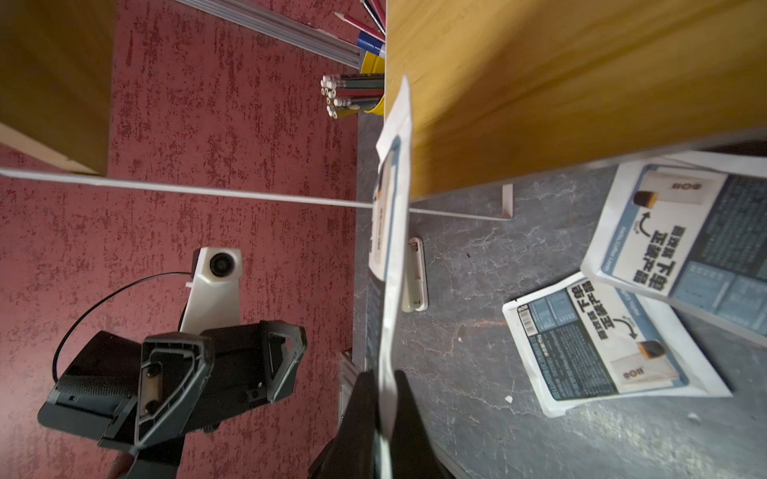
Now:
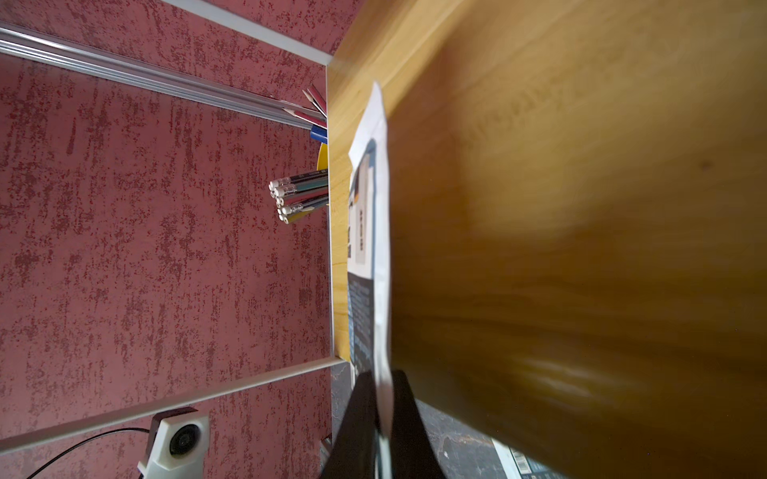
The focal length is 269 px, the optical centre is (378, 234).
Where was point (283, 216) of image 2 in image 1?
[333, 110]
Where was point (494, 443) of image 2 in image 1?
[505, 315]
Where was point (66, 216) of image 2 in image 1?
[128, 123]
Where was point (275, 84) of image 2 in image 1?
[313, 9]
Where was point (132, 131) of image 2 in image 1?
[181, 49]
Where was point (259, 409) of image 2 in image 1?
[289, 317]
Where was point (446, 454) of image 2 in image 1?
[460, 339]
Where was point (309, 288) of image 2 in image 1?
[336, 218]
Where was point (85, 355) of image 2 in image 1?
[149, 248]
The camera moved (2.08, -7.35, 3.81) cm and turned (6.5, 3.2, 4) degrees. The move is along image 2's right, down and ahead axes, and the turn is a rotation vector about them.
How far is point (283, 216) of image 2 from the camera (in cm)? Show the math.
Match in image 1: (333, 110)
Lens distortion: small, but non-square pixels can throw off triangulation
Depth: about 27.5 cm
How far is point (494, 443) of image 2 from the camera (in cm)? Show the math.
Match in image 1: (505, 315)
Lens distortion: small, but non-square pixels can throw off triangulation
Depth: about 25.3 cm
